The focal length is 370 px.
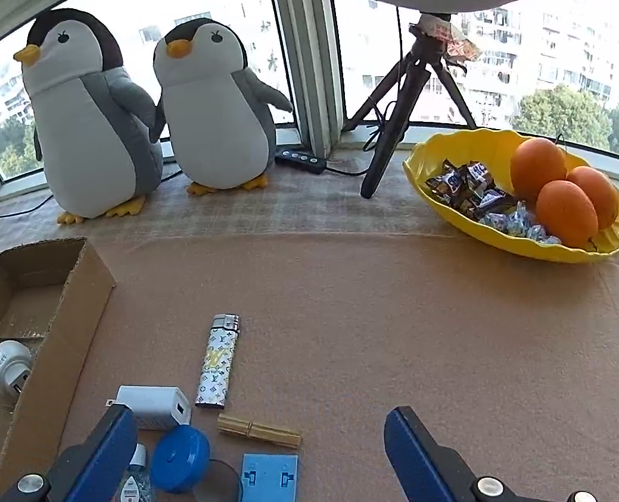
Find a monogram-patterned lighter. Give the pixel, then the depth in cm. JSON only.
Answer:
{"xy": [217, 361], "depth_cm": 26.3}

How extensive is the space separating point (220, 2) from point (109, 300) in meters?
0.386

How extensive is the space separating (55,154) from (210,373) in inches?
14.29

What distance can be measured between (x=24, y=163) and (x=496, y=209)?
0.794 meters

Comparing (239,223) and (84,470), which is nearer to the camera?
(84,470)

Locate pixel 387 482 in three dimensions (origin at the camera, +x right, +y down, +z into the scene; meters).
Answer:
(0.055, 0.144, 0.198)

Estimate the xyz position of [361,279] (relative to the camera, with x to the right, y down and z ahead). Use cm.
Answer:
(4.6, 2.5, 32.3)

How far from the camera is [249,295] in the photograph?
0.320 metres

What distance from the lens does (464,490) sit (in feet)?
0.219

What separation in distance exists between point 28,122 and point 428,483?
74.7 centimetres

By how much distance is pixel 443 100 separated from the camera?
0.464m

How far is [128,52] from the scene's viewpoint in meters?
0.413

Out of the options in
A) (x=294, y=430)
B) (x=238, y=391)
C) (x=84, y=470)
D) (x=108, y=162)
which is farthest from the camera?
(x=108, y=162)

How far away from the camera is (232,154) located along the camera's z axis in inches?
15.99

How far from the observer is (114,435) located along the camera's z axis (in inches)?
3.19

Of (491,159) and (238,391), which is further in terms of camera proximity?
(491,159)

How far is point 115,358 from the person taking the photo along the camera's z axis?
28.0 centimetres

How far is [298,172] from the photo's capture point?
1.513ft

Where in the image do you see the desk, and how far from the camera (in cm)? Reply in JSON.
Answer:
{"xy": [495, 373], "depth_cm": 24.6}
